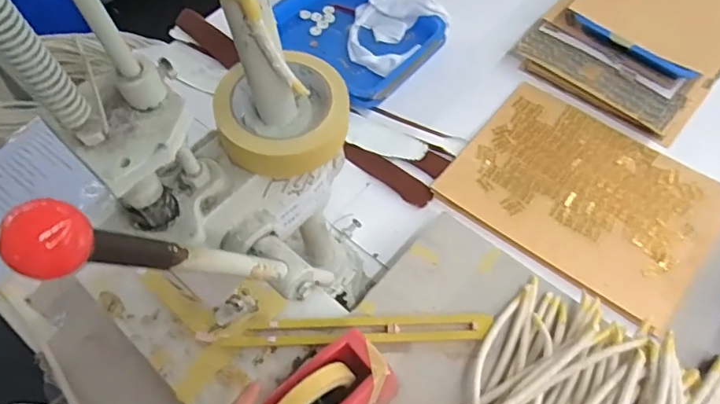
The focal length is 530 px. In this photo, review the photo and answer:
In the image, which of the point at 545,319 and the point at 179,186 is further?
the point at 545,319

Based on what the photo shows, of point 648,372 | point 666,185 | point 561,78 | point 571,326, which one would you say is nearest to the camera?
point 648,372

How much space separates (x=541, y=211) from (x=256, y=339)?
42.0 centimetres

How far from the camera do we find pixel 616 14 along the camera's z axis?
823 millimetres

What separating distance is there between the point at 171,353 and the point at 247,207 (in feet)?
0.887

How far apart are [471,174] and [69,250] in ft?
2.014

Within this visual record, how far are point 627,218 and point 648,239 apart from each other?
3.8 cm

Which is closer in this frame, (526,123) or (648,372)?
(648,372)

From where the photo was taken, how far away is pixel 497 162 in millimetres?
780

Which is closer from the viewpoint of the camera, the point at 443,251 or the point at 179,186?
the point at 179,186

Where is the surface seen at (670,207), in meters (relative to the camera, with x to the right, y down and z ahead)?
(0.435, 0.007, 0.729)

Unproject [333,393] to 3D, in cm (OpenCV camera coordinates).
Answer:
(-2.5, 18.4, 50.6)

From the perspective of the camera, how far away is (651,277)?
677 mm

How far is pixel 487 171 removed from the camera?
2.536 feet

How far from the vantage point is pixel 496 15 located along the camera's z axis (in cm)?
92.0

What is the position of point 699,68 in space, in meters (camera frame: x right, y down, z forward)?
(0.500, -0.196, 0.771)

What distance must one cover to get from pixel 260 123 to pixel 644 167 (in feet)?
1.941

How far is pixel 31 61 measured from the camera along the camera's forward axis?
0.902 feet

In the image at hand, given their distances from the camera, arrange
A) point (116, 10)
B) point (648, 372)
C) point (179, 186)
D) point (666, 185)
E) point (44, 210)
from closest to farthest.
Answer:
point (44, 210)
point (179, 186)
point (648, 372)
point (666, 185)
point (116, 10)

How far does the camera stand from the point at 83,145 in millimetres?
323

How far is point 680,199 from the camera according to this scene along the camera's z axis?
73.3cm

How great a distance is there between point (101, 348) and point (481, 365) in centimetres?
47.6

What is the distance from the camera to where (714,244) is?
0.692 metres
